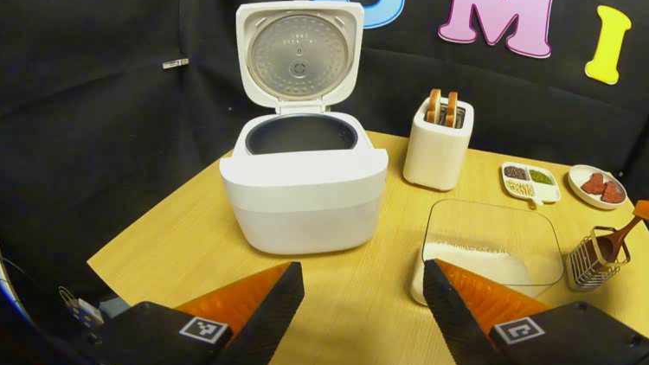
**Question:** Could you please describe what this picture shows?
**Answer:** A table holds an open white rice cooker, a white toaster with bread in it, a clear container of white grains and some small dishes of food, with black and orange gripper fingers in the foreground.

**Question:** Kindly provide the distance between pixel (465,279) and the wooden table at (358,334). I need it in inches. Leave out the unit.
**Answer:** 11.0

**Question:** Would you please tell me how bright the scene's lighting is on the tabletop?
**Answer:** Bright and fairly even

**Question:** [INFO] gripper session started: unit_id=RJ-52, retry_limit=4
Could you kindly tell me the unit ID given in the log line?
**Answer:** RJ-52

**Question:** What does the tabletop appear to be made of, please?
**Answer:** It appears to be made of light-coloured wood.

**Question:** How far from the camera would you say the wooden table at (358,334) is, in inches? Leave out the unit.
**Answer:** 12.9

